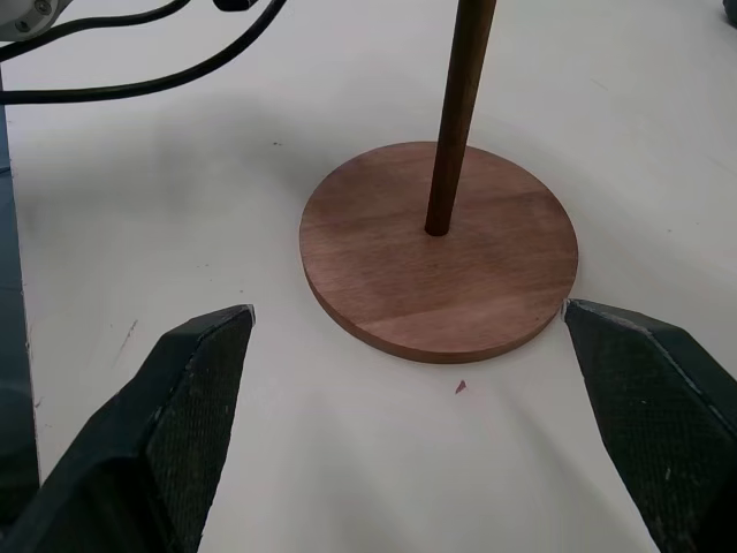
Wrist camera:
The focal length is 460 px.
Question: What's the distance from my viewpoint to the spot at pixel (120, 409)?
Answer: 61 millimetres from the camera.

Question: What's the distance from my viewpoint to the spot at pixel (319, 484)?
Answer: 167 millimetres from the camera.

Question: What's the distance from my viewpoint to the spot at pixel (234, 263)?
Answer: 232 millimetres from the camera.

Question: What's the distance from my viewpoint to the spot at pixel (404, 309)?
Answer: 207 millimetres from the camera.

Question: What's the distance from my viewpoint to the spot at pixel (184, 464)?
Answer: 66 millimetres from the camera.

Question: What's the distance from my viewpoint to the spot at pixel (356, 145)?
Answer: 288 millimetres from the camera.

